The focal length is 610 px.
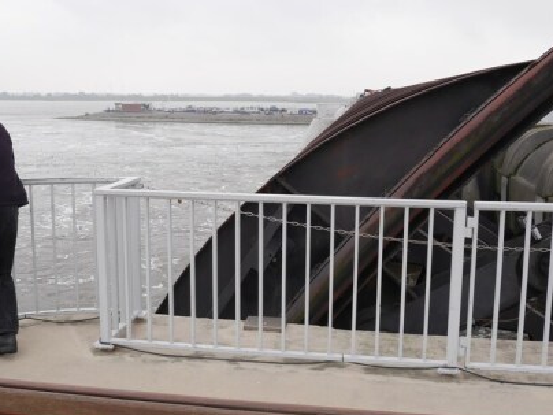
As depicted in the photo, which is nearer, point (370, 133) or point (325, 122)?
point (370, 133)

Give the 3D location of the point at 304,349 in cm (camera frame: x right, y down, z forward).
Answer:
(19, 95, 411)

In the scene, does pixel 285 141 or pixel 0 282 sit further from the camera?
pixel 285 141

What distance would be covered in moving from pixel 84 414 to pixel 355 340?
2604 mm

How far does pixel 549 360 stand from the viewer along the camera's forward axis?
424cm

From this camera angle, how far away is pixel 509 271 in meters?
6.07

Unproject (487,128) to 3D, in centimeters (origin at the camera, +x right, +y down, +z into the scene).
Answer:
(180, -68, 524)

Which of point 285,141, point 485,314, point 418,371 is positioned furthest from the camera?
point 285,141

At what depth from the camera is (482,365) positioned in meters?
3.95

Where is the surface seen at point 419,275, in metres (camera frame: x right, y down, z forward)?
(2.40, 1.15, 10.33)

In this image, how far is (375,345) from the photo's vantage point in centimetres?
409

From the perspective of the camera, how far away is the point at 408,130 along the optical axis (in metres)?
6.35

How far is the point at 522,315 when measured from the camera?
3.85m

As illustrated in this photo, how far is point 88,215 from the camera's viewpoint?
17.8 metres

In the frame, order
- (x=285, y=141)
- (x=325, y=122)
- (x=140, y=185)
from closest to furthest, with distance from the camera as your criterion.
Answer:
(x=140, y=185)
(x=325, y=122)
(x=285, y=141)

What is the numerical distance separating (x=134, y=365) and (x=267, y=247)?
2.70 meters

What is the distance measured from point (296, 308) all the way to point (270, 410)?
144 inches

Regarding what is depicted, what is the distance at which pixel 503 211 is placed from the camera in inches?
144

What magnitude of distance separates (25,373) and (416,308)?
3833mm

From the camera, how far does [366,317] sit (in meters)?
7.35

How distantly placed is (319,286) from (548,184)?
28.7 feet

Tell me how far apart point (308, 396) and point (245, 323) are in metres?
1.19

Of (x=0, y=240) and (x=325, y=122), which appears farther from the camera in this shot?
(x=325, y=122)
